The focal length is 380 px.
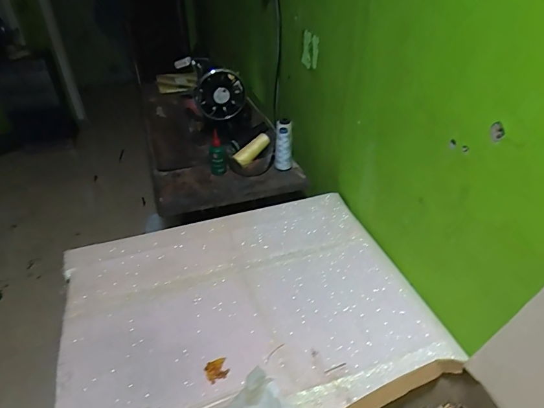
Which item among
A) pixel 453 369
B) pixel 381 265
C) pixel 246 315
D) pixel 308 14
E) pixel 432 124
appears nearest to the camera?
pixel 453 369

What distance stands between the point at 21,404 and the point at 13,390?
6.7cm

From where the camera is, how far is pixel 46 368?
133.1cm

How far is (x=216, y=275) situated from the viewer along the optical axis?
738 millimetres

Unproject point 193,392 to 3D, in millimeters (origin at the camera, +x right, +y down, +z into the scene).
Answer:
(-114, 277, 558)

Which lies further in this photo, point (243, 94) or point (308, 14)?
point (243, 94)

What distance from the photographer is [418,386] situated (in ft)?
1.513

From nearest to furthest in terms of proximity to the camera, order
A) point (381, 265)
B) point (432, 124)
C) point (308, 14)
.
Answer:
point (432, 124) → point (381, 265) → point (308, 14)

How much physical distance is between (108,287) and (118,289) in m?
0.021

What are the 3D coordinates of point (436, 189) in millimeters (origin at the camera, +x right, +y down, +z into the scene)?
(253, -22, 585)

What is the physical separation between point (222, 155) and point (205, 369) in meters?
0.537

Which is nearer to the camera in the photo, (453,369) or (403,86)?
(453,369)

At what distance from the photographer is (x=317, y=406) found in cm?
53.6

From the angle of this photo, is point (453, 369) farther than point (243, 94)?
No

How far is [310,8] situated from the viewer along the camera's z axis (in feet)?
2.812

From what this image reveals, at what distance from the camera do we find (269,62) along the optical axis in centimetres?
129.6

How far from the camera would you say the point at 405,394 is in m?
0.456

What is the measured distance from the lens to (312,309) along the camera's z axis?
2.188 feet

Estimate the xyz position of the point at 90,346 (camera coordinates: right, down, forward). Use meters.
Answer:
(-0.298, 0.233, 0.623)

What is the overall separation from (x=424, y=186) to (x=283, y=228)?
0.312 metres

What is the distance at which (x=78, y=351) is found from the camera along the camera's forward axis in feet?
2.023

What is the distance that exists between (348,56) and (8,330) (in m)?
1.555

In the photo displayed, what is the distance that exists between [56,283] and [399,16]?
1596mm
